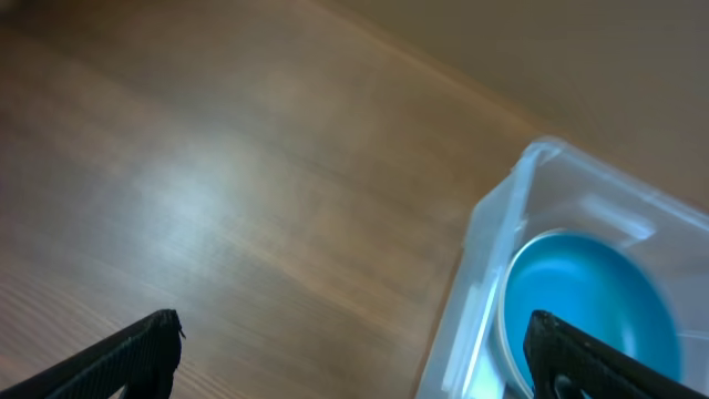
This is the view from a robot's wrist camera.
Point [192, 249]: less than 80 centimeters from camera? yes
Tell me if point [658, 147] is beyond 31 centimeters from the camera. yes
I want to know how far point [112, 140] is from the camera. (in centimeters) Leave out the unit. 42.3
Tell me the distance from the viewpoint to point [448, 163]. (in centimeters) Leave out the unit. 49.0
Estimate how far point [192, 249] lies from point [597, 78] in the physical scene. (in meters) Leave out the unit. 0.532
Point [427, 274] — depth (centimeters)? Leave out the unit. 43.4
